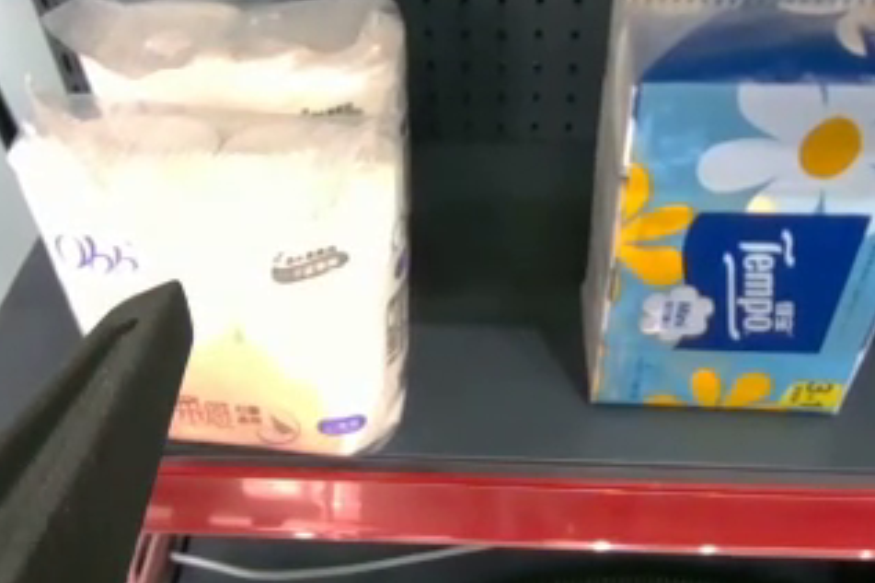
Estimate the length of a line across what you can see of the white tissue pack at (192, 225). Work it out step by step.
Physical size ≈ 15.8 cm
Edges: (40, 225), (404, 225)
Size in the image = 404 - 40 = 364 px
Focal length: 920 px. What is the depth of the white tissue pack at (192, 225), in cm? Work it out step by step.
Depth = focal length × physical size / size in the image = 920 × 15.8 / 364 = 39.9 cm
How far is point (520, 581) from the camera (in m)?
0.869
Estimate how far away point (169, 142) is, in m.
0.403
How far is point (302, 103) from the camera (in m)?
0.449
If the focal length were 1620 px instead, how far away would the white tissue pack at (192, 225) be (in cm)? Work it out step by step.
Depth = focal length × physical size / size in the image = 1620 × 15.8 / 364 = 70.3 cm
